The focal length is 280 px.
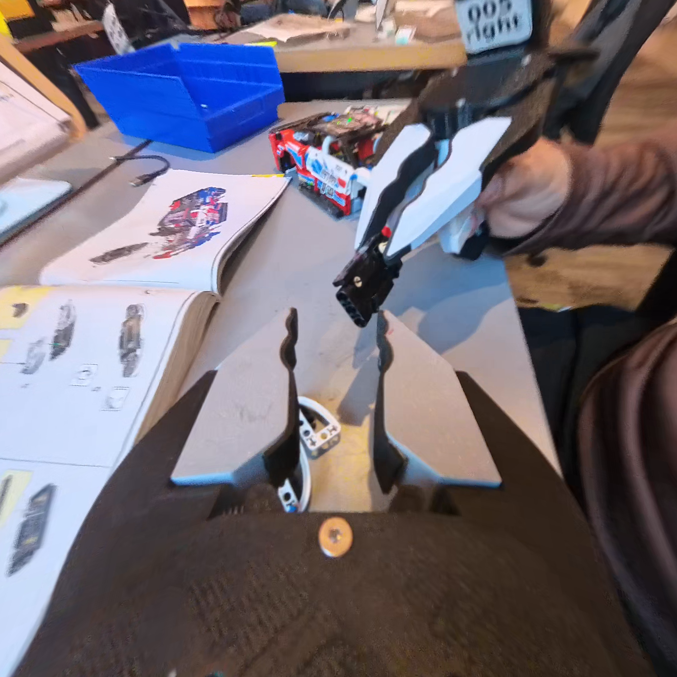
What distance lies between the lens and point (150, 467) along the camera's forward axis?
0.07 metres

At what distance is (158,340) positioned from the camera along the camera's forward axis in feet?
0.69

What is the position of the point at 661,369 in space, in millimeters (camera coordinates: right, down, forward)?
(238, 23, 209)

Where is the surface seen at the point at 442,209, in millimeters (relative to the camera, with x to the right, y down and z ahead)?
(55, -68, 150)

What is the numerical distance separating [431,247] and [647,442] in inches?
9.11

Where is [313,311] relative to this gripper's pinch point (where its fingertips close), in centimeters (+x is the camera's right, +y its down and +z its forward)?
(-2.3, -0.9, 10.8)

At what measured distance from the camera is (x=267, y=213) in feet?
1.20

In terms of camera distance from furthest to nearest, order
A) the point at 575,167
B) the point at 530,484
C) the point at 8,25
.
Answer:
the point at 8,25, the point at 575,167, the point at 530,484

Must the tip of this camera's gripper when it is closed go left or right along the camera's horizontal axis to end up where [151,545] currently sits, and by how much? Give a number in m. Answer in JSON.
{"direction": "left", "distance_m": 0.034}

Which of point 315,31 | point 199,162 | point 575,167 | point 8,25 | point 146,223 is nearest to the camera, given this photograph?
point 575,167

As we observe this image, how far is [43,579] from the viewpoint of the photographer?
14.1cm

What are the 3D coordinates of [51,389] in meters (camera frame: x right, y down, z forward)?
(-0.202, 0.036, 0.200)

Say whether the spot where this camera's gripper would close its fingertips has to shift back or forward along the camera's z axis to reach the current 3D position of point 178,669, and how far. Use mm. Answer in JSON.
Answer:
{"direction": "back", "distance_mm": 115}

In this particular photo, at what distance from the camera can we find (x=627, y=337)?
0.31 m

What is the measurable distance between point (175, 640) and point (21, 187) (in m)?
0.68

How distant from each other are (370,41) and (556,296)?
109.3 cm

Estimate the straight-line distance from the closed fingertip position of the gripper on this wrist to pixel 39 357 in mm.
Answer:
236

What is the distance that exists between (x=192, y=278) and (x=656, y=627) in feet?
1.37

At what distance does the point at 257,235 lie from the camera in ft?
1.11

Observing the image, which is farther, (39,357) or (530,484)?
(39,357)

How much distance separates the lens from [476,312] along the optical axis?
24.9 cm

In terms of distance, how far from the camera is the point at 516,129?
15.0 centimetres

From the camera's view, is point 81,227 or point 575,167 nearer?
point 575,167

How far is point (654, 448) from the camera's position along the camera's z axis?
0.620 ft

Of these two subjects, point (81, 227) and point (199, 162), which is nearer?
point (81, 227)

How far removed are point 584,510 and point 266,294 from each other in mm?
327

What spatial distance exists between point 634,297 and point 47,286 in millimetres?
1692
